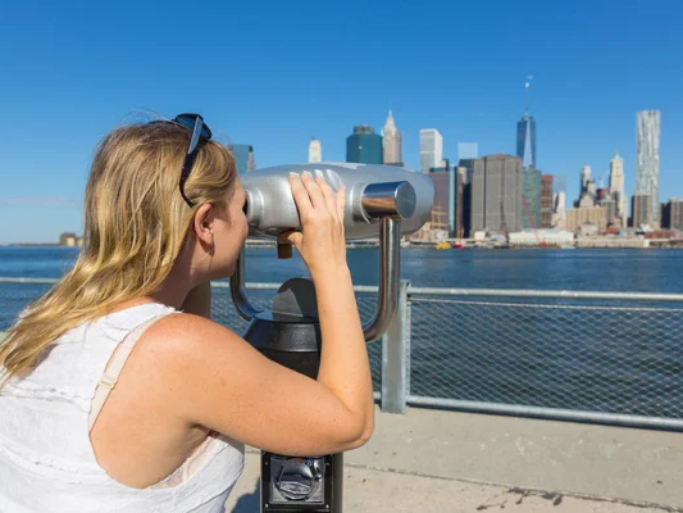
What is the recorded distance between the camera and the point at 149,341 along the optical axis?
80cm

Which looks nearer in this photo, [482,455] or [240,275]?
[240,275]

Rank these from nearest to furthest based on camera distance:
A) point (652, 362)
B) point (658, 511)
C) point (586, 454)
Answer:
point (658, 511) → point (586, 454) → point (652, 362)

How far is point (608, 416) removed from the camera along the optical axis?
10.0 ft

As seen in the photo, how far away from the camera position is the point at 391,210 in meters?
1.05

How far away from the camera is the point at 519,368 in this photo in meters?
9.53

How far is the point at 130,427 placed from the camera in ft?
2.63

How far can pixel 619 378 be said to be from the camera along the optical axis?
322 inches

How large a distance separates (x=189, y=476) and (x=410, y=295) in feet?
8.62

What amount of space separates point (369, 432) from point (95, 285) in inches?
19.4

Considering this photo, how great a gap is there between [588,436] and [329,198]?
2.64 m

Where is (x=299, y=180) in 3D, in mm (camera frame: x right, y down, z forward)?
(-76, -137, 1017)

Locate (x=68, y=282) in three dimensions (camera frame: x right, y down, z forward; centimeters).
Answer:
(-45, 4, 93)

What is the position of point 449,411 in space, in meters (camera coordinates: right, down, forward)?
(0.67, 0.96, 3.48)

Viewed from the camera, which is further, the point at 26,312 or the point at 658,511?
the point at 658,511

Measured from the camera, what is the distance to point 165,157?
90cm

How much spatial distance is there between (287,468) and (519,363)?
29.9 feet

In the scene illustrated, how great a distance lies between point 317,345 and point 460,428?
2.25m

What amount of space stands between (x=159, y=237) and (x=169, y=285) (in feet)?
0.39

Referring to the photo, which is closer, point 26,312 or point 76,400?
point 76,400

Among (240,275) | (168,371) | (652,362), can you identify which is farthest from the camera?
(652,362)

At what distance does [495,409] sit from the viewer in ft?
10.9

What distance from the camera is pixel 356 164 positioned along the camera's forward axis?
1170 mm
